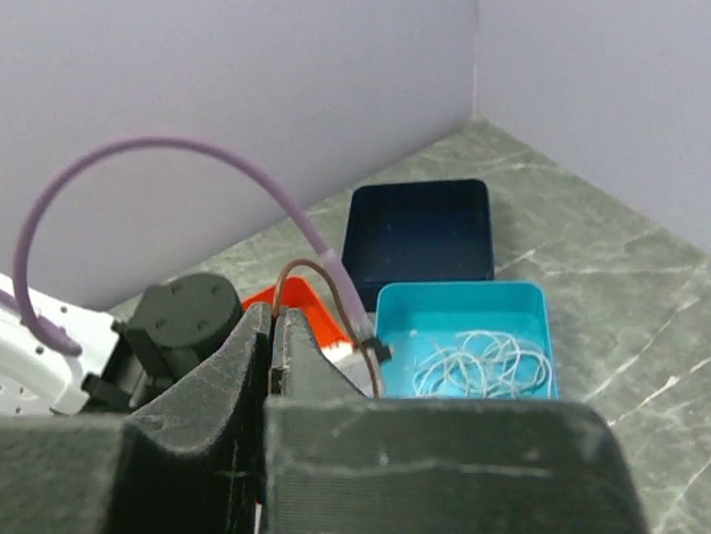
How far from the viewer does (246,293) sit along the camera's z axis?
2.612 feet

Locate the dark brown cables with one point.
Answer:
(329, 280)

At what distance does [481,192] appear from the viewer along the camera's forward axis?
787 mm

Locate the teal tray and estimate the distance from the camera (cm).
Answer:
(452, 293), 68.9 cm

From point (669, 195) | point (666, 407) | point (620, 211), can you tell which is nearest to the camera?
point (666, 407)

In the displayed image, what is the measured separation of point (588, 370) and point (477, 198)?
27.1 cm

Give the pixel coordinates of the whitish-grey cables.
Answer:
(485, 359)

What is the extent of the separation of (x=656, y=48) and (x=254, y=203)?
0.550 m

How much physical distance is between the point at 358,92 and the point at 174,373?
2.051ft

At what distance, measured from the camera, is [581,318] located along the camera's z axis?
685 millimetres

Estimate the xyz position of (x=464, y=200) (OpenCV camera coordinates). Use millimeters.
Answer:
(148, -93, 814)

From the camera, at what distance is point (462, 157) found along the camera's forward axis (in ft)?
3.013

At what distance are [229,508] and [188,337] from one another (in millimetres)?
274

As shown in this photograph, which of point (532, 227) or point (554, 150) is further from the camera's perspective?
point (554, 150)

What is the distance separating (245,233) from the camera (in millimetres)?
895

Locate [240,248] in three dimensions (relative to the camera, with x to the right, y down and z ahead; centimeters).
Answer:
(-17.7, -2.9, 86.3)

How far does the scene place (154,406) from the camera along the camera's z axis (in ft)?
0.275

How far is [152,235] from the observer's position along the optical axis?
0.810 meters

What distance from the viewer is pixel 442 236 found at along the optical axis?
0.807 meters

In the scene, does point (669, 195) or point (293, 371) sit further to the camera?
point (669, 195)
